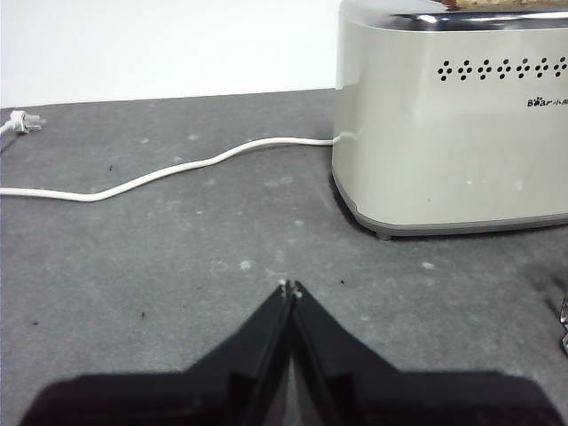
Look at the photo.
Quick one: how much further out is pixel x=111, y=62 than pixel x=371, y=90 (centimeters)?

36.3

